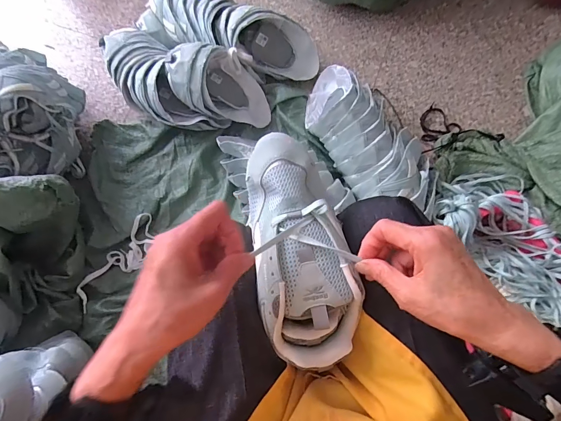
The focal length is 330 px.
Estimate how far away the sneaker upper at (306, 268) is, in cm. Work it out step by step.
Opposite edges: (293, 138), (319, 371)
True size ≈ 25.6 cm
Size in pixels = √((319 - 293)² + (371 - 138)²) = 234 px
Depth = focal length · true size / size in pixels = 330 · 25.6 / 234 = 36.1 cm
